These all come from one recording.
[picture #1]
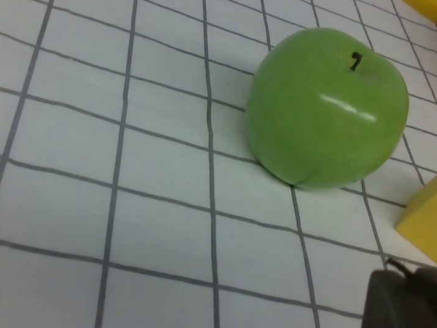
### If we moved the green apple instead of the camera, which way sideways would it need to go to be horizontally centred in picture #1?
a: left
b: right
a

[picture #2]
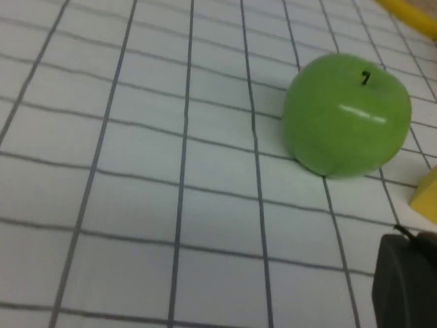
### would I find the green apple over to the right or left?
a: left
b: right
b

